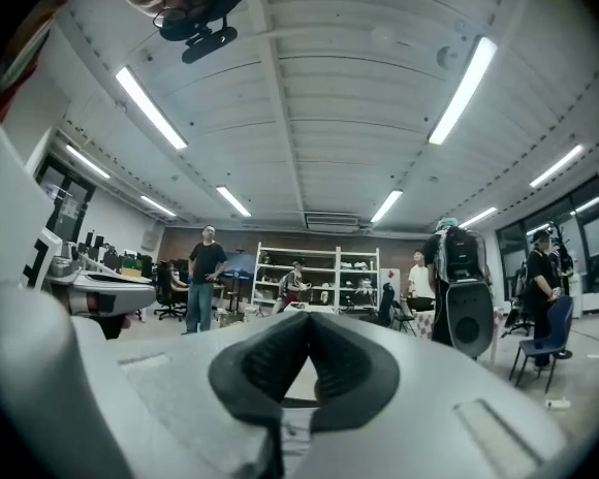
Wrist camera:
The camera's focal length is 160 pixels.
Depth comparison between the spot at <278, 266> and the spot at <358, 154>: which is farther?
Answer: The spot at <278, 266>
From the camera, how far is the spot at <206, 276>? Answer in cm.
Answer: Approximately 223 centimeters
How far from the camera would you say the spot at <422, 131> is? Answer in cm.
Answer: Approximately 138 centimeters
